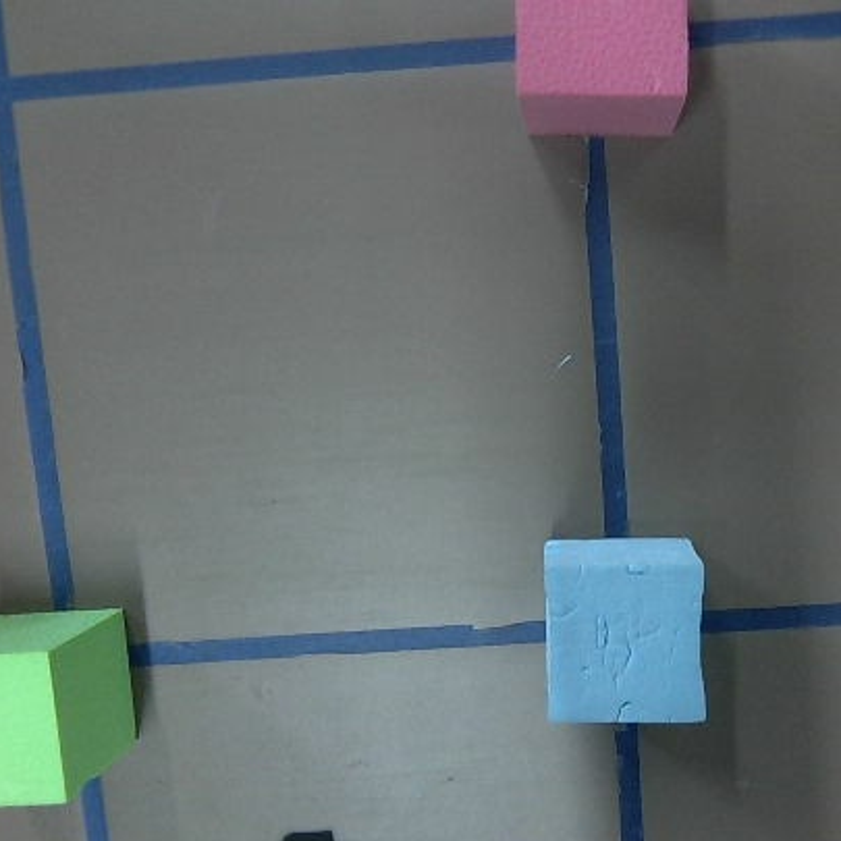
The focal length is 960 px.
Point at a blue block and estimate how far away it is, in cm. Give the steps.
Location: (624, 597)
Edge pixels: (547, 632), (699, 629)
Size in the image = √((699 - 547)² + (632 - 629)²) = 152 px
Actual size ≈ 5.6 cm
Depth = focal length · actual size / size in the image = 960 · 5.6 / 152 = 35.4 cm
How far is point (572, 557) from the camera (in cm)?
36.6
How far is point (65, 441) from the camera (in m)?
0.41
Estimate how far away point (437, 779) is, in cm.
42.8
